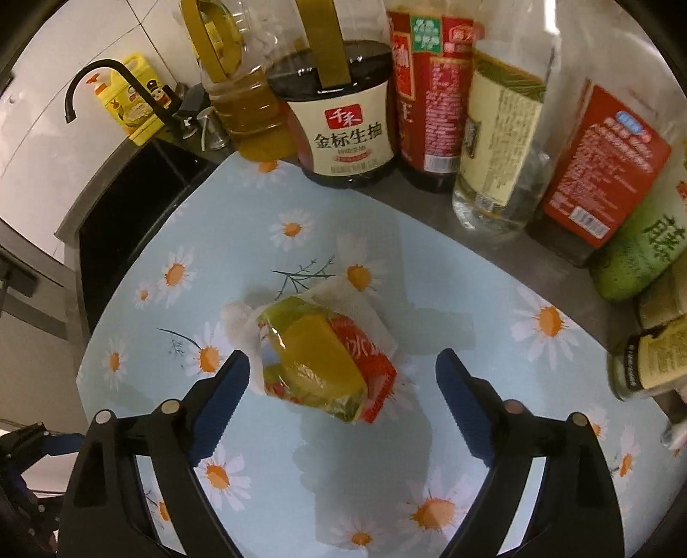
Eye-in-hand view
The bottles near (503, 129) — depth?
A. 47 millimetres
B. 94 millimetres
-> B. 94 millimetres
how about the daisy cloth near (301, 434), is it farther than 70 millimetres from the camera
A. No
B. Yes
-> B. Yes
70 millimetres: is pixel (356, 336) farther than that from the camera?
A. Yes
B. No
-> A. Yes
